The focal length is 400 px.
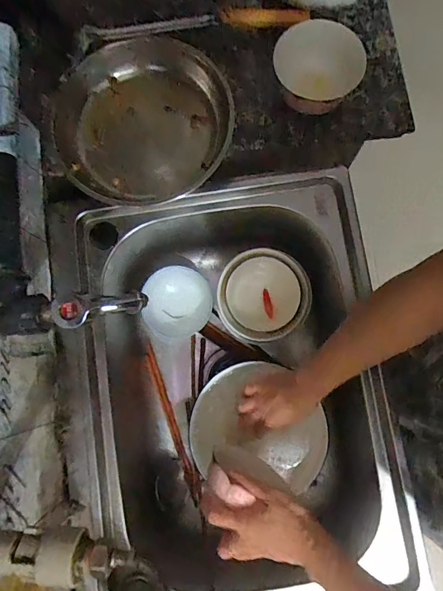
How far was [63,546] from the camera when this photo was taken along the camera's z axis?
0.283 m

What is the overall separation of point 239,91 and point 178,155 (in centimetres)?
11.3

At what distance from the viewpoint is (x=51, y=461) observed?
450 mm

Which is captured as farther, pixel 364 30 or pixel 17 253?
pixel 364 30

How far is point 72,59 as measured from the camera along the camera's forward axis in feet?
1.691

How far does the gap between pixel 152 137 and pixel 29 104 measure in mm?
163

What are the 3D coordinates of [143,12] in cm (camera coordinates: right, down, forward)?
(-11.2, -40.4, 57.1)

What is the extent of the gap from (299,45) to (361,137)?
13.9cm

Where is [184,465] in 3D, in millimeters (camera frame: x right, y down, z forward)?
(-58, 264, 623)

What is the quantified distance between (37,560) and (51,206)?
402 millimetres

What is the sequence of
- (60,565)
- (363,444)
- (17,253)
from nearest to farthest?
(60,565)
(17,253)
(363,444)

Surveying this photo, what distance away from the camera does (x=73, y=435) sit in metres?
0.478

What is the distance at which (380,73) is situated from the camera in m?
0.540

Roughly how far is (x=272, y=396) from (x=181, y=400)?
0.675 ft

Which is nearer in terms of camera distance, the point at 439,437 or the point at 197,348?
the point at 439,437

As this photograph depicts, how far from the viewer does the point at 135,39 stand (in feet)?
1.669

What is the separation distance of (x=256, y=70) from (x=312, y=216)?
20.8 centimetres

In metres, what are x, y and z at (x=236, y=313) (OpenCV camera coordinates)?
(0.024, 0.030, 0.647)

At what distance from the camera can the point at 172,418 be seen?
2.135 ft

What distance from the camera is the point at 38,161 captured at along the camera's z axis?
1.699ft

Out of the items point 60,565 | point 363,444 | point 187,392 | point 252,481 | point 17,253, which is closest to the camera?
point 60,565

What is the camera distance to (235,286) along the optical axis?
640 millimetres
